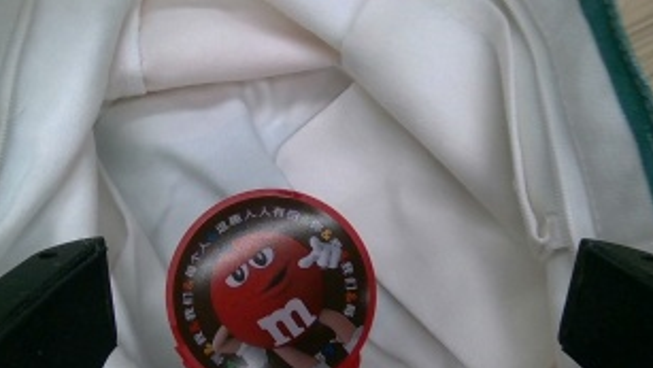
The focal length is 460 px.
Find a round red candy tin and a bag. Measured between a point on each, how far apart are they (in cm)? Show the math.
Round red candy tin: at (271, 286), depth: about 13.7 cm
Bag: at (84, 113), depth: about 17.6 cm
Gap in the image plane: about 9.8 cm
Depth gap = 17.6 - 13.7 = 3.9 cm
Distance = sqrt(gap in the image plane^2 + depth gap^2) = sqrt(9.8^2 + 3.9^2) = 10.5 cm
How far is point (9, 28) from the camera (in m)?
0.16
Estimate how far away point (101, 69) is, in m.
0.18
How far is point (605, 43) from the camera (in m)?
0.14
